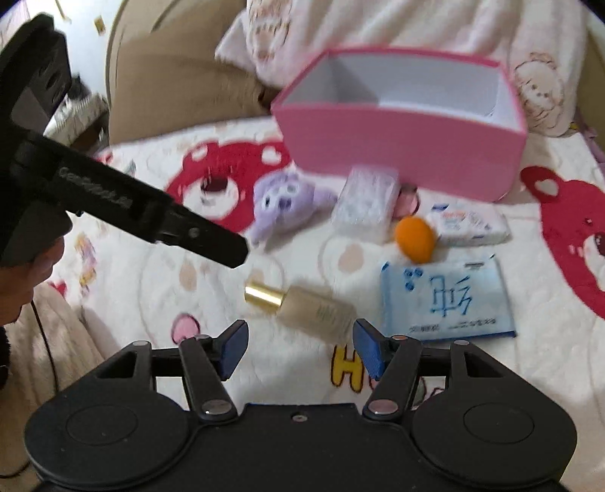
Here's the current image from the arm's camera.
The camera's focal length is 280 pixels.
How much more depth does the spot at pixel <273, 30> have than the spot at pixel <336, 130>?
A: 15.7 cm B: 4.3 cm C: 8.2 cm
C
Using depth, how far is the spot at pixel <404, 97> from the spot at pixel <106, 159>?
A: 79.0 cm B: 140.7 cm
A
quick q: the spot at pixel <404, 97> under 30 cm from the cam?
A: Yes B: No
B
Tell me how much more distant the spot at pixel <106, 159> is than the spot at pixel <421, 411>.
A: 59.5 cm B: 121.0 cm
A
Tell me if the spot at pixel <485, 168> is beyond 50 cm from the camera.
A: Yes B: No
B
